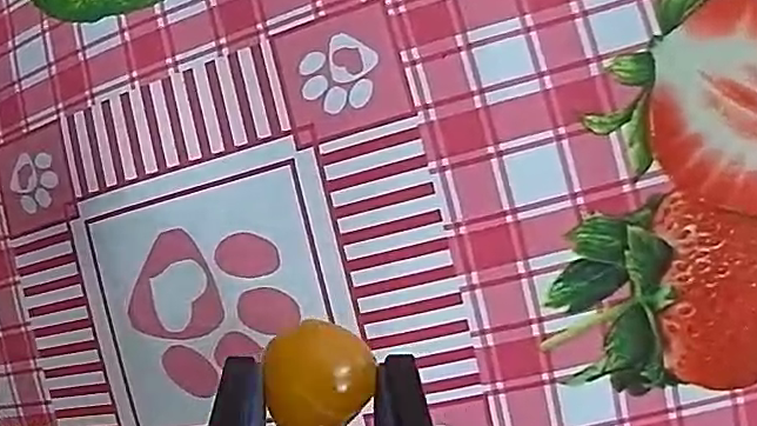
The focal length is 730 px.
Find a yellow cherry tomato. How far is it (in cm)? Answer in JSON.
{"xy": [316, 370], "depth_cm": 11.7}
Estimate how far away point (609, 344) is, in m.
0.149
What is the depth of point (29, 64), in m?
0.204
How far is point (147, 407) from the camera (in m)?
0.192
